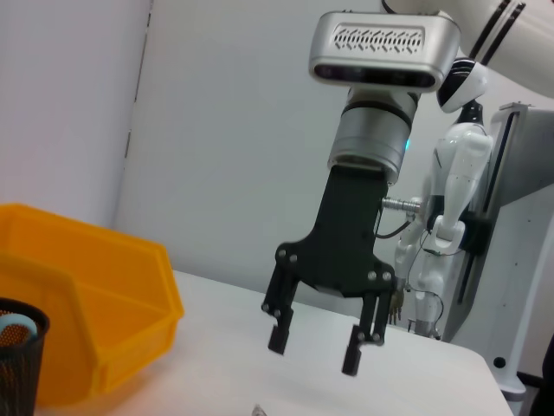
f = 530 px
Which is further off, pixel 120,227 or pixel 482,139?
pixel 482,139

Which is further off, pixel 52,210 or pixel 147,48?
pixel 147,48

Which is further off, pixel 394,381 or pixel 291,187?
pixel 291,187

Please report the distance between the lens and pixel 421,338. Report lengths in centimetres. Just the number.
78.4

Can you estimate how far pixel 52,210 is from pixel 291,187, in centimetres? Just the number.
35.4

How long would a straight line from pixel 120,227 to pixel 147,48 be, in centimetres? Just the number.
30.1

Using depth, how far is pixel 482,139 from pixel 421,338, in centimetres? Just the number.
121.2

